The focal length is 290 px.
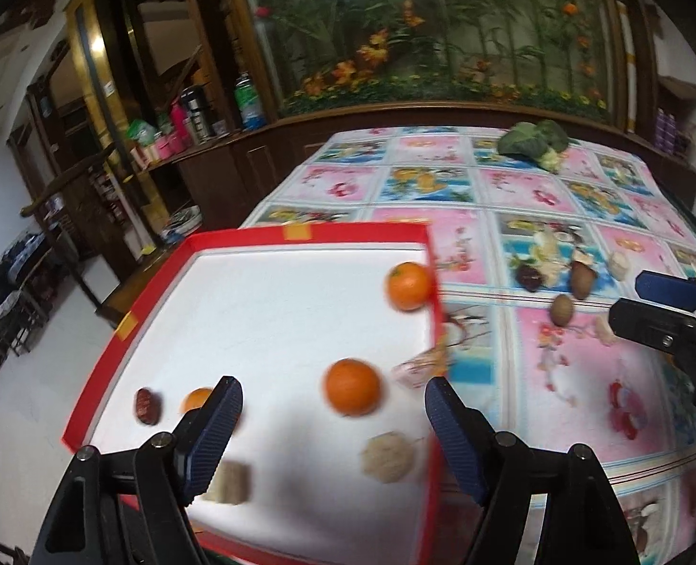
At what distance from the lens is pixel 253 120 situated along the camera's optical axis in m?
1.27

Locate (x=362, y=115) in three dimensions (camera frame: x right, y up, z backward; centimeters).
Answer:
(7.5, 75.5, -117.2)

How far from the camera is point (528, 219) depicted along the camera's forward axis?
0.944 ft

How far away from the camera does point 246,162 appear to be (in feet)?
4.48

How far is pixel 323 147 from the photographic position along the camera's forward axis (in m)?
0.58

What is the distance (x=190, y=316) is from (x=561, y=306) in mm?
307

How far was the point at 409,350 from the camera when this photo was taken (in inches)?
7.46

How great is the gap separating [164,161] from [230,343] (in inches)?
67.91

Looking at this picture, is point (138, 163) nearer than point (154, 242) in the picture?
No

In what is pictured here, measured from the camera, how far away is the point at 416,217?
32.2 centimetres

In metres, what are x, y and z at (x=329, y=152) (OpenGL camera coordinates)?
(-0.034, 0.261, -0.547)

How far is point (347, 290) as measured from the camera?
0.784 feet

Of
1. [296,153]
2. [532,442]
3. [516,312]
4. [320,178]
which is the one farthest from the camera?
[296,153]

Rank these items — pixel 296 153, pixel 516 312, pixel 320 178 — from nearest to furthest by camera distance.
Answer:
1. pixel 516 312
2. pixel 320 178
3. pixel 296 153

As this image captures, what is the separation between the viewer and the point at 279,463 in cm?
13.9

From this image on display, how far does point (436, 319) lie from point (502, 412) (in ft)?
0.24

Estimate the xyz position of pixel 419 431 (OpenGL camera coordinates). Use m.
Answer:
(0.041, -0.083, -0.147)

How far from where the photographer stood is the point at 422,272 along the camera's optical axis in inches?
7.96

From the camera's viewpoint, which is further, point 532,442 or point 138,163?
point 138,163

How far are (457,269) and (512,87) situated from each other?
1302mm

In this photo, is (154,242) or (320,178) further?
(154,242)

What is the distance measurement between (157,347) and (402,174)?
0.40m

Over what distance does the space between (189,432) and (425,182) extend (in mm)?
405
